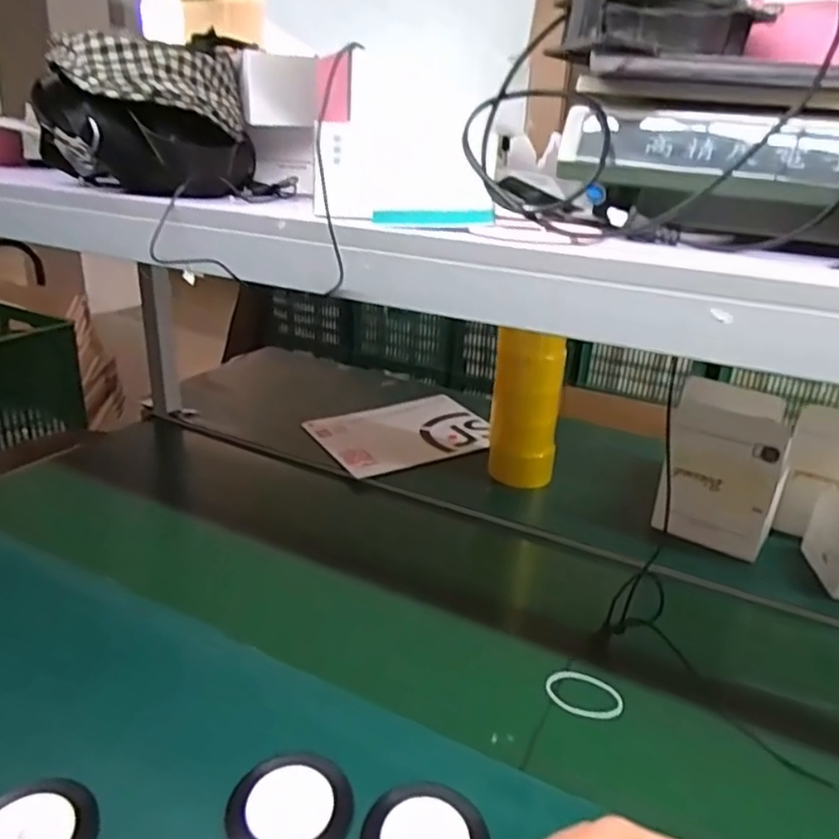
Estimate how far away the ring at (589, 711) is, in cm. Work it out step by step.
Opposite edges: (544, 683), (624, 709)
Actual span ≈ 8.6 cm
Span in pixels = sqrt((624 - 544)^2 + (709 - 683)^2) = 84 px
Focal length ≈ 660 px
Distance = focal length * actual span / span in pixels = 660 * 8.6 / 84 = 67.6 cm
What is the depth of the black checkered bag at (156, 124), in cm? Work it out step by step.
Opposite edges: (33, 112), (243, 112)
Actual span ≈ 20.0 cm
Span in pixels = 243 - 33 = 210 px
Distance = focal length * actual span / span in pixels = 660 * 20.0 / 210 = 62.9 cm
